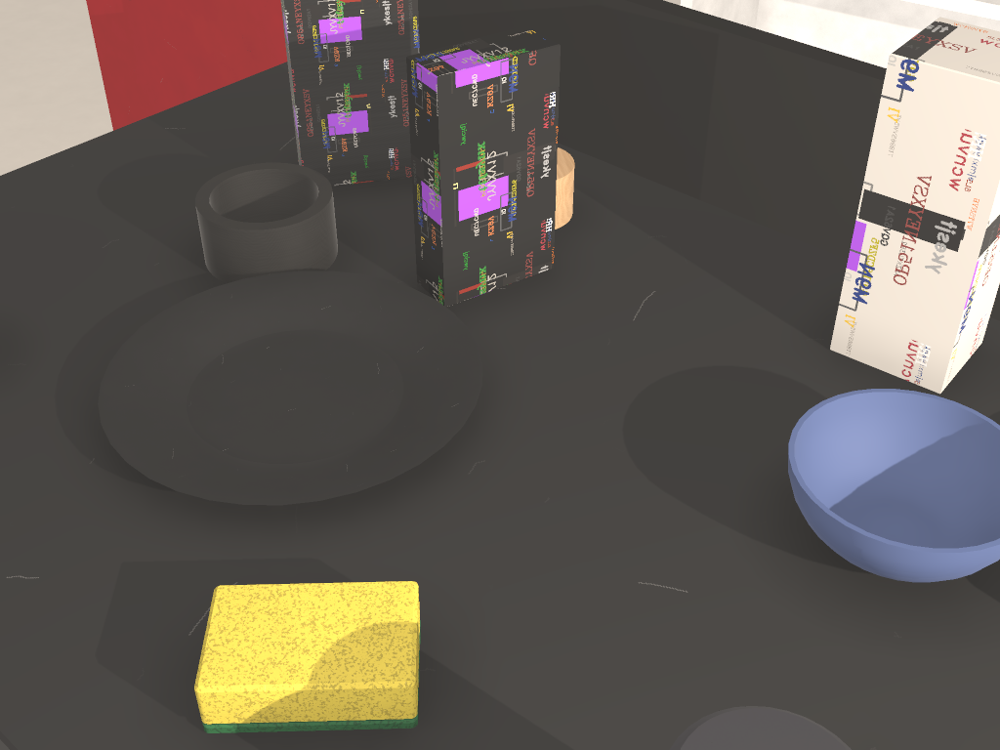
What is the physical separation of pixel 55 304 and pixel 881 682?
58.2cm

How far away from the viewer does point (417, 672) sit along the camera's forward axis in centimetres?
57.7

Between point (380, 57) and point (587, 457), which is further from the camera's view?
point (380, 57)

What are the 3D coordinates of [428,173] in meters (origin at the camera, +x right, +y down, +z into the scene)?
(-0.046, -0.129, 0.794)

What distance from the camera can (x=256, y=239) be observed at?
0.836m

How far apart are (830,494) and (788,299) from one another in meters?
0.205

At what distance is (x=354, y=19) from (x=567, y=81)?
9.02 inches

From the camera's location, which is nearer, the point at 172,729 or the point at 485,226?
the point at 172,729

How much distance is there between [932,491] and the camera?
688mm

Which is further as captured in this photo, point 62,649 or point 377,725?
point 62,649

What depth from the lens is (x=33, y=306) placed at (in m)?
0.845

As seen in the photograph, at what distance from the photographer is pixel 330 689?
0.553 meters

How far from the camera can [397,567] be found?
2.142 feet

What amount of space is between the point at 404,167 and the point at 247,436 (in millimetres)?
328

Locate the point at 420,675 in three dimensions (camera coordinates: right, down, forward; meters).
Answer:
(-0.038, 0.145, 0.597)

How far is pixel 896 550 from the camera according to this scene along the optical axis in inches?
23.47

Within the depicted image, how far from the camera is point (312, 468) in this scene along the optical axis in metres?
0.704
